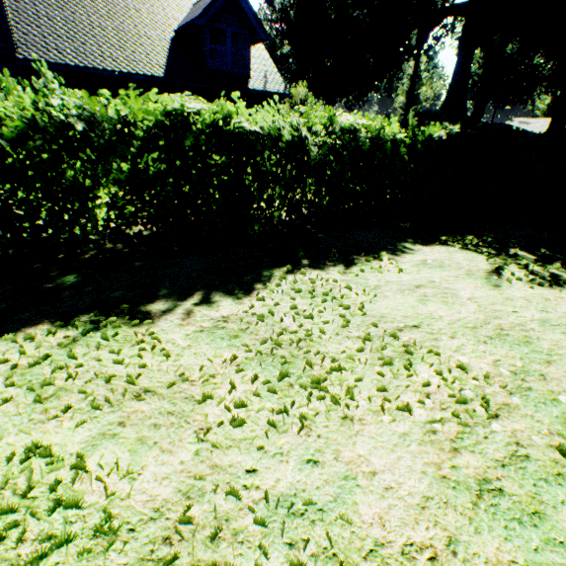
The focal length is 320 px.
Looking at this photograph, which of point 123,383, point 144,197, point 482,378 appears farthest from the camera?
point 144,197

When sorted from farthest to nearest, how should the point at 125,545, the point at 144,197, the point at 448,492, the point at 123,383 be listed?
1. the point at 144,197
2. the point at 123,383
3. the point at 448,492
4. the point at 125,545

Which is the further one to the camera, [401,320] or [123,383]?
[401,320]

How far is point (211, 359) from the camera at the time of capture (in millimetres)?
3270

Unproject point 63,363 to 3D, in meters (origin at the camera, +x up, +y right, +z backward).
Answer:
(-0.76, -2.05, -2.91)

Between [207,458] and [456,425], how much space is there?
6.61 ft

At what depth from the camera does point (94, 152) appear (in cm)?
424

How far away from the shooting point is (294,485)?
7.03 feet

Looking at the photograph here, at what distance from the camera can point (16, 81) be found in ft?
13.3

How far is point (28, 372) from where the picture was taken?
2761mm

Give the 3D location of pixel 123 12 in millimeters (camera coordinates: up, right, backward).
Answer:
(11156, -6580, -13433)

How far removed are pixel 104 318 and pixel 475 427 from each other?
3.84 meters

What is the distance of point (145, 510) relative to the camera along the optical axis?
1.95 meters

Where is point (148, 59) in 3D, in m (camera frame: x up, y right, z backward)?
(8.73, -5.28, -12.69)

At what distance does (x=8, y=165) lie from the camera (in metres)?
3.97

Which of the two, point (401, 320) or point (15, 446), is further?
point (401, 320)

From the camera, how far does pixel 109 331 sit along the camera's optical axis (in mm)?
3372

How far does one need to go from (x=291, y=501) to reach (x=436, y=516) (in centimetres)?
89

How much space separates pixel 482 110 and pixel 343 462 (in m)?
28.2

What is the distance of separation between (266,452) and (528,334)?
134 inches

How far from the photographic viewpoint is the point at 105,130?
15.5 feet

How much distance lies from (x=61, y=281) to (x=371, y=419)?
4286 mm
